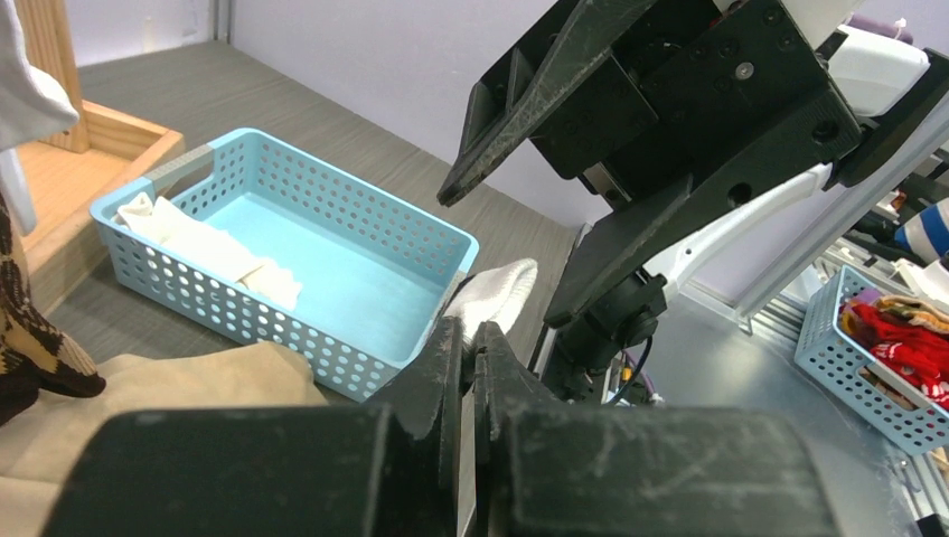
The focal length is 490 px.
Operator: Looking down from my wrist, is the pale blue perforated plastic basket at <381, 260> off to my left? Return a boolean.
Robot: true
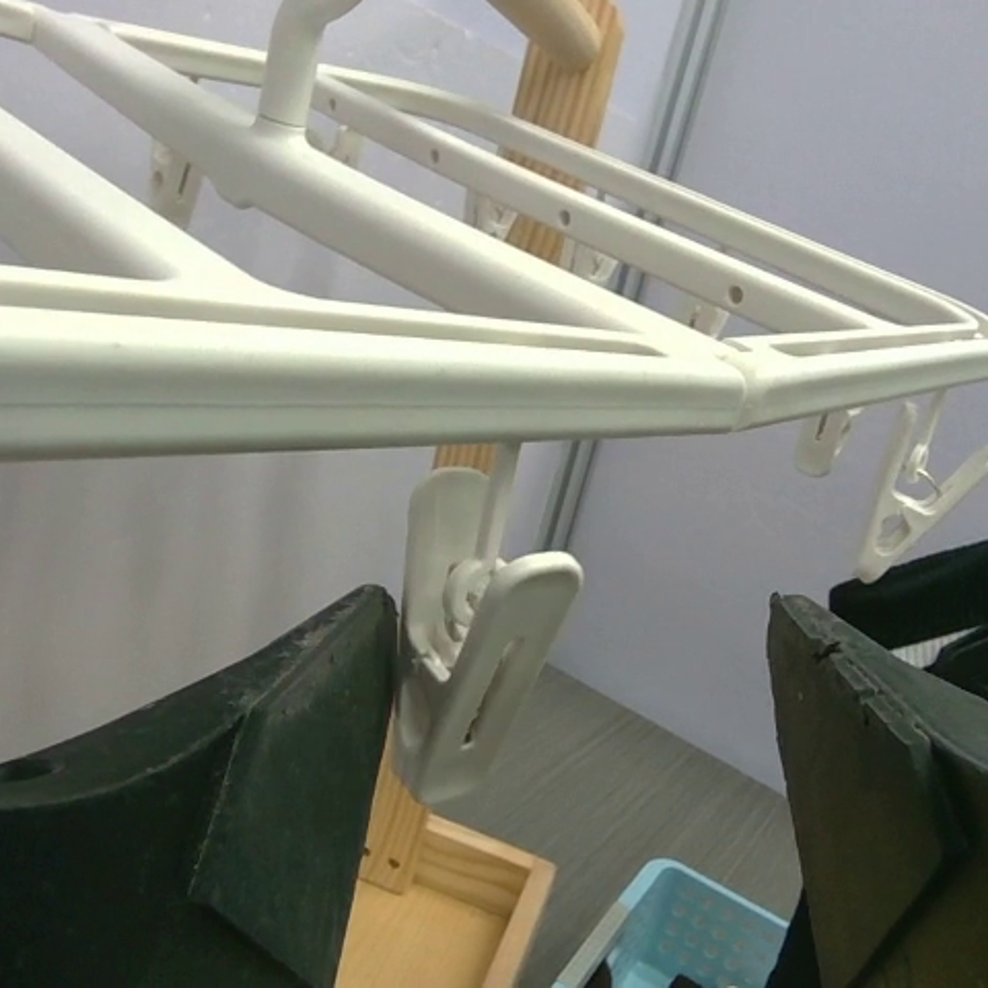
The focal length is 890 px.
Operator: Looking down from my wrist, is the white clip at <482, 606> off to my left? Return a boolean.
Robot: true
